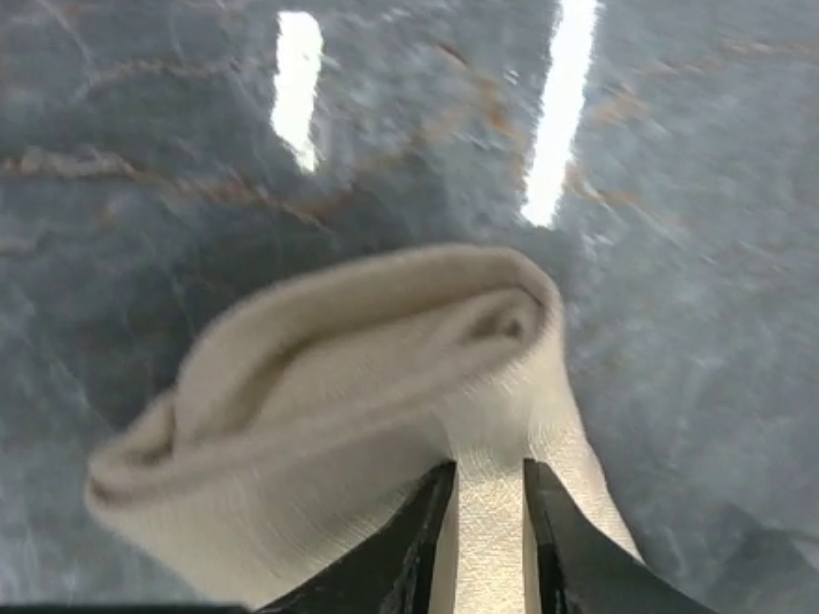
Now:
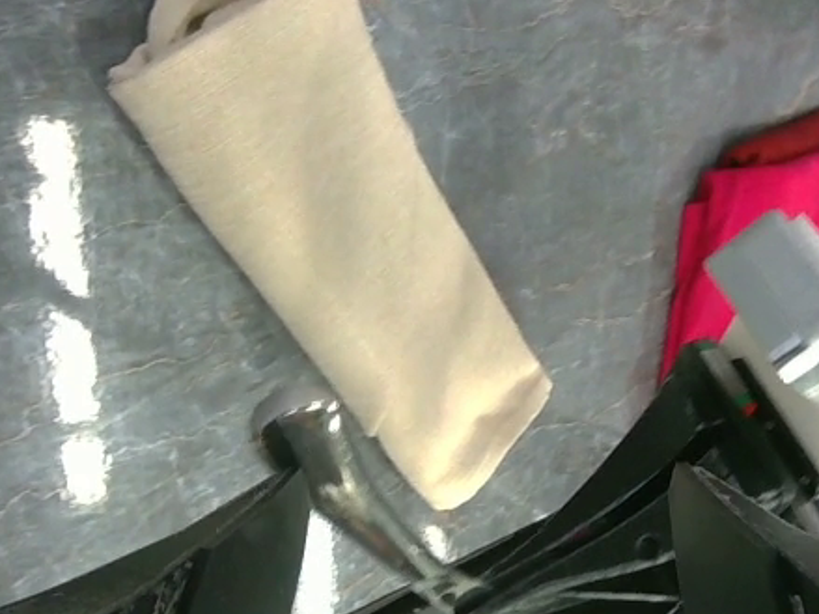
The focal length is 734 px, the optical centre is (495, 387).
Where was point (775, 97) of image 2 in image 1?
out of view
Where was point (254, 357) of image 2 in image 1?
out of view
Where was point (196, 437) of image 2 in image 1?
out of view
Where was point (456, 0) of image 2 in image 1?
[768, 171]
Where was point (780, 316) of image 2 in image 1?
out of view
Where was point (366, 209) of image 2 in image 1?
hidden
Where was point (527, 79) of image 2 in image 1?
out of view
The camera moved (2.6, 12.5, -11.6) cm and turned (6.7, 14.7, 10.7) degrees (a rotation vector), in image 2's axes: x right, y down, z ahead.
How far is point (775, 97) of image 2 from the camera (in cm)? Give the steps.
Match in image 1: out of view, so can't triangulate
Depth by eye ≈ 54.4 cm
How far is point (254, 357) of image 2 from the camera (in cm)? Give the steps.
Match in image 1: out of view, so can't triangulate
Depth by eye ≈ 29.3 cm
